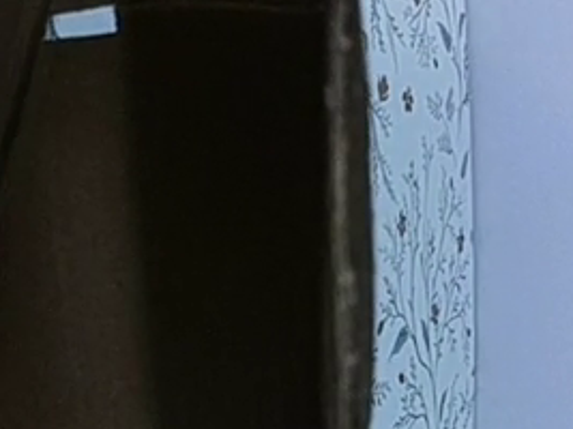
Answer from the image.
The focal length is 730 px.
Checking: how far is the spot at pixel (548, 211) from my camera right now?
A. 41 inches B. 21 inches
B. 21 inches
Please tell me the depth of the spot at pixel (447, 224) as seen from the camera.
A. 20 inches B. 10 inches C. 3 inches D. 5 inches
A. 20 inches
What is the direct line distance between the spot at pixel (464, 97) and the spot at pixel (404, 410)?
A. 10 inches B. 4 inches C. 3 inches D. 6 inches
A. 10 inches
closer one? the spot at pixel (404, 410) / the spot at pixel (524, 297)
A. the spot at pixel (404, 410) B. the spot at pixel (524, 297)
A. the spot at pixel (404, 410)
Estimate how far from the lens the spot at pixel (395, 412) is.
A. 24 inches B. 17 inches C. 12 inches
B. 17 inches
Tell me how far into the scene the spot at pixel (464, 97) sits, measured from the camera.
A. 21 inches B. 10 inches
A. 21 inches
